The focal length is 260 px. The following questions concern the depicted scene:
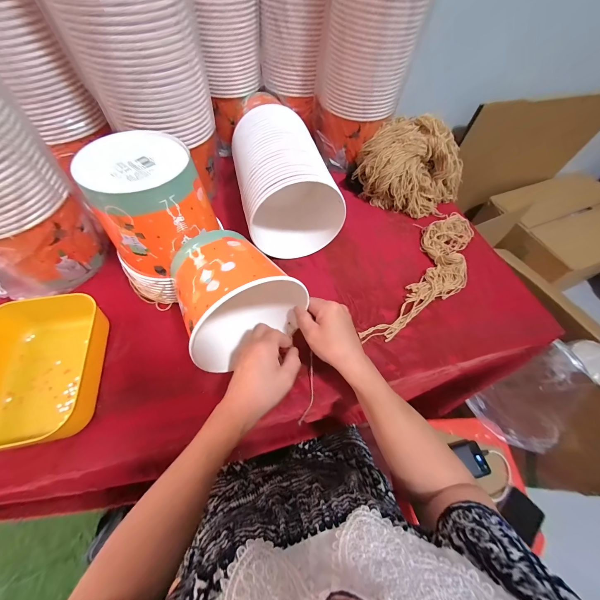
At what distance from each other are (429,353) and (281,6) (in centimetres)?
67.8

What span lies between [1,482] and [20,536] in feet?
3.21

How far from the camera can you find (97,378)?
1.150 ft

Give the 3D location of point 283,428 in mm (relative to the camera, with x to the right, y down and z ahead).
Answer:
(-32, 255, 515)

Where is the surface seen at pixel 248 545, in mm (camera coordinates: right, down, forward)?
(-46, 220, 232)

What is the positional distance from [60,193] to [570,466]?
3.787 ft

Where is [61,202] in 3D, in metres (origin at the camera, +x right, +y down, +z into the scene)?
(-0.335, -0.136, 0.364)

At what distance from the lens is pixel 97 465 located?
0.33 meters

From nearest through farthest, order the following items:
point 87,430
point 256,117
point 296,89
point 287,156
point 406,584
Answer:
point 406,584 → point 87,430 → point 287,156 → point 256,117 → point 296,89

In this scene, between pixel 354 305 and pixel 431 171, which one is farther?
pixel 431 171

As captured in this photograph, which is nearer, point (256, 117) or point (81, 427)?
point (81, 427)

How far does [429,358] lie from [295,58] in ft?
2.09

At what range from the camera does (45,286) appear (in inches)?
16.34

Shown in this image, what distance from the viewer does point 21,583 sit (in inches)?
31.59

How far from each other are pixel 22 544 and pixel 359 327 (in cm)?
133.5

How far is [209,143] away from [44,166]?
256 millimetres

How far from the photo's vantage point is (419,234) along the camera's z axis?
1.833ft

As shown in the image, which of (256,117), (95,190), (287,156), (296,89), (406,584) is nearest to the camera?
(406,584)

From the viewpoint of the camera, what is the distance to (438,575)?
0.659 feet

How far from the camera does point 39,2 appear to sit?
1.038ft

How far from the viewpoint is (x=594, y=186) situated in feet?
3.88

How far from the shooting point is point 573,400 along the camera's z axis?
1.893 ft

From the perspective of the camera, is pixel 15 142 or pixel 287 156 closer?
pixel 15 142
